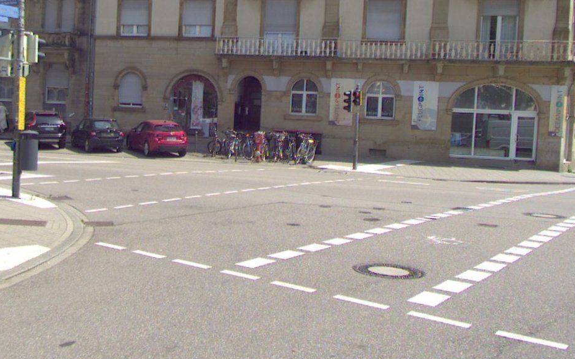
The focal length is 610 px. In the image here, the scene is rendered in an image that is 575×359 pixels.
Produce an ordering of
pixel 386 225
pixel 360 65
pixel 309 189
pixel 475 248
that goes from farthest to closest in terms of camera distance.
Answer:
pixel 360 65 > pixel 309 189 > pixel 386 225 > pixel 475 248

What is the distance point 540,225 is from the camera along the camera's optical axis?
1125 cm

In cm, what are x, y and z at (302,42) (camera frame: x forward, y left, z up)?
(3061, -69, 650)

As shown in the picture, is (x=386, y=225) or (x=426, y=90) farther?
(x=426, y=90)

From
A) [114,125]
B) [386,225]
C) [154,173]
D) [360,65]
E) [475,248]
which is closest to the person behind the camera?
[475,248]

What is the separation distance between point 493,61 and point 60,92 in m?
22.0

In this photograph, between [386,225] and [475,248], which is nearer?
[475,248]

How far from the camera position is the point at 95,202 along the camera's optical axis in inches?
457

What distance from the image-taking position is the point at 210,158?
84.0ft

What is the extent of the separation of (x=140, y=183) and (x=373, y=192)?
5760mm

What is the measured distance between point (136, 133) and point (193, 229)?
1862cm

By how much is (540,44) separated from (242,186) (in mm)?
18804

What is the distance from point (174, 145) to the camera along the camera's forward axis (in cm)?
2523

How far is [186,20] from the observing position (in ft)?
103

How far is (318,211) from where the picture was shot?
38.3 ft

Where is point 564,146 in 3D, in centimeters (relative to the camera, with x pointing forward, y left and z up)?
(2979, -1205, 149)

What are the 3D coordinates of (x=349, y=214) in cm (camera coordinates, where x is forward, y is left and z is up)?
(1151, -107, -60)

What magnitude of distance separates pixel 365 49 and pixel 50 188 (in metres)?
19.9

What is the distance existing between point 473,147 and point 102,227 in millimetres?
24463

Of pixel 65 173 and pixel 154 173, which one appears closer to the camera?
pixel 65 173

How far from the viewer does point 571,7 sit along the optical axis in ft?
96.1

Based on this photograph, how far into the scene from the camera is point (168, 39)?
1228 inches

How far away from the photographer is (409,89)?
30.2 metres
